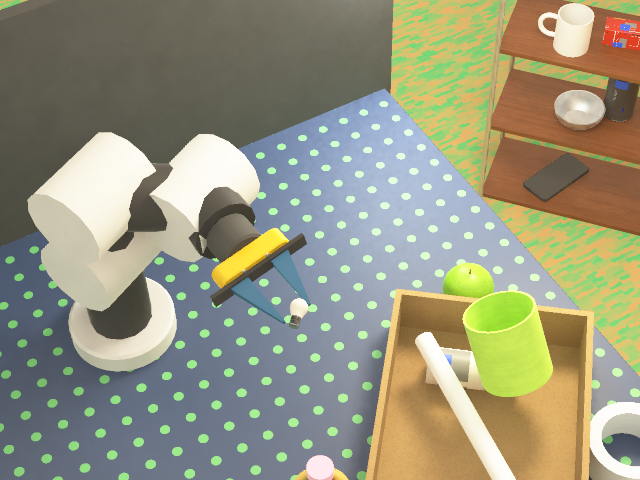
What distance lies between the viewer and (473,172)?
2873mm

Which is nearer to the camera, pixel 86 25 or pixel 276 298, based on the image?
pixel 86 25

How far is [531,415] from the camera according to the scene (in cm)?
160.5

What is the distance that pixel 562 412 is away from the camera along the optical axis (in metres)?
1.607

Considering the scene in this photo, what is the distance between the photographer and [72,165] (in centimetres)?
146.6

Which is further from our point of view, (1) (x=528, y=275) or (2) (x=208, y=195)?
(1) (x=528, y=275)

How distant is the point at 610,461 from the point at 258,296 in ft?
1.564

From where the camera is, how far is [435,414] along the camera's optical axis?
5.279 feet

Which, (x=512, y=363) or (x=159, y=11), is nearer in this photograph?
(x=512, y=363)

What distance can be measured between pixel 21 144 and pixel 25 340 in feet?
0.882

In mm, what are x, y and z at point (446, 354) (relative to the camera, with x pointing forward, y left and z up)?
(1610, -164, -149)

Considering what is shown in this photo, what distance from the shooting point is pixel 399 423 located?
5.254 ft

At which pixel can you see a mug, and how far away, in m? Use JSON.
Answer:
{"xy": [509, 349], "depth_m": 1.492}

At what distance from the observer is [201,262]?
1785 millimetres

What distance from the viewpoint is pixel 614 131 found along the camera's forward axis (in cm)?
263.3

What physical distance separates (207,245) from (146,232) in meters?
0.100

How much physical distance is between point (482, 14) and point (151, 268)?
1.717 meters

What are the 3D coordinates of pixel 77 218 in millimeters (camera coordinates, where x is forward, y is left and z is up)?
(1427, 279, 25)
